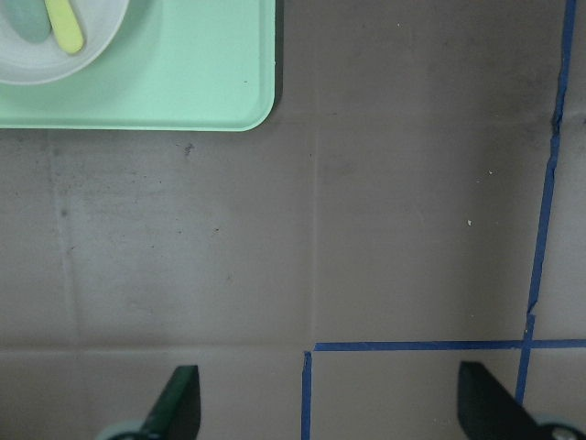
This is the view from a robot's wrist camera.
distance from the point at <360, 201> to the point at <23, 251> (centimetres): 33.9
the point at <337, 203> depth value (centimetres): 41.8
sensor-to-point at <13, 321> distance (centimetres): 43.8
